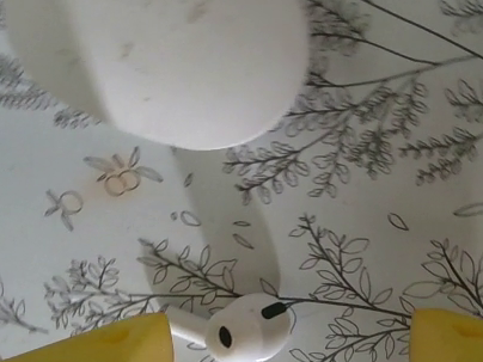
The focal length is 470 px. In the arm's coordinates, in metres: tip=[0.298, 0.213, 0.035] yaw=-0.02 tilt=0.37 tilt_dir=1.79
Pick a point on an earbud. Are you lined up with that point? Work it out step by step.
Earbud: at (244, 330)
Going straight down, the gripper lands at: (298, 294)
Offset right in the image ~ -0.011 m
Offset up in the image ~ -0.003 m
Image right, in the arm's axes = (cos(yaw), sin(yaw)) = (cos(-0.02), sin(-0.02)) = (1.000, -0.020)
Image up, in the arm's axes = (-sin(yaw), cos(yaw)) = (0.020, 1.000)
Move = offset right * image right + offset up * image up = -0.011 * (1.000, -0.020) + (-0.003) * (0.020, 1.000) = (-0.011, -0.003) m
New position = tip + move = (0.298, 0.213) + (-0.011, -0.003) = (0.287, 0.210) m
Distance to move = sqrt((-0.011)**2 + (-0.003)**2) = 0.011 m
Lined up (within 0.02 m)? 0.011 < 0.02, so yes
